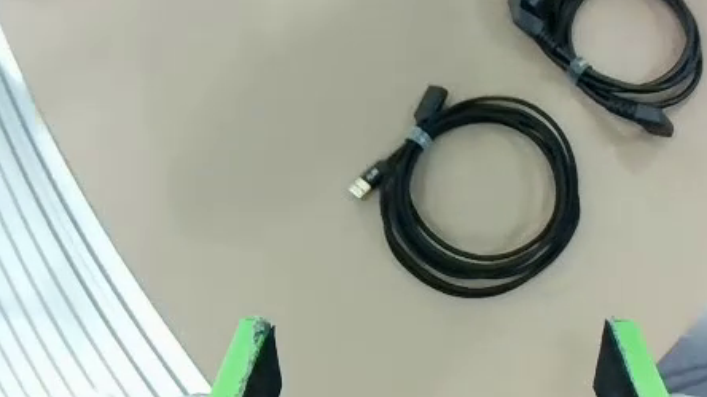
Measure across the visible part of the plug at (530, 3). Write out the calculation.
Physical size ≈ 3.8 cm
Edge pixels: (508, 3), (553, 5)
Size in the image = √((553 − 508)² + (5 − 3)²) = 45 px
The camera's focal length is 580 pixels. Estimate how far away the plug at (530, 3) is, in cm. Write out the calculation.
Distance = focal length × physical size ÷ size in the image = 580 × 3.8 ÷ 45 = 49.0 cm
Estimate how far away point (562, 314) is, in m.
0.422
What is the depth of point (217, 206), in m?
0.438
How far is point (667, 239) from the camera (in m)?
0.437
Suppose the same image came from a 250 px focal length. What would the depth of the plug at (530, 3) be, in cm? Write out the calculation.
Distance = focal length × physical size ÷ size in the image = 250 × 3.8 ÷ 45 = 21.1 cm
